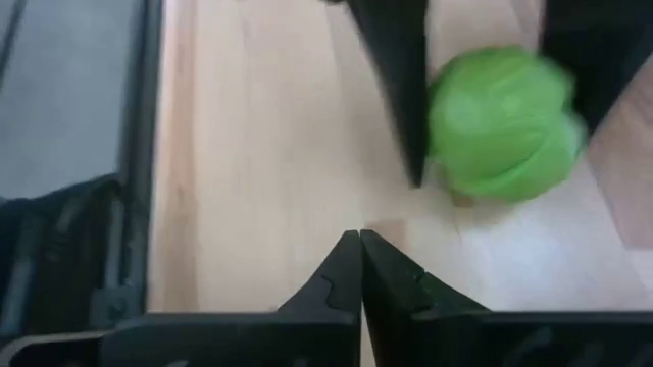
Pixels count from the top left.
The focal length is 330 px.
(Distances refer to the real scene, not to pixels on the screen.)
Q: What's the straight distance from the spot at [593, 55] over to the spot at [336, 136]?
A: 0.092 m.
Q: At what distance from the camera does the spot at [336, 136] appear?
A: 0.145 m.
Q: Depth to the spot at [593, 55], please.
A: 0.101 m.
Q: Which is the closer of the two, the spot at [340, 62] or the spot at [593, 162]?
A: The spot at [593, 162].
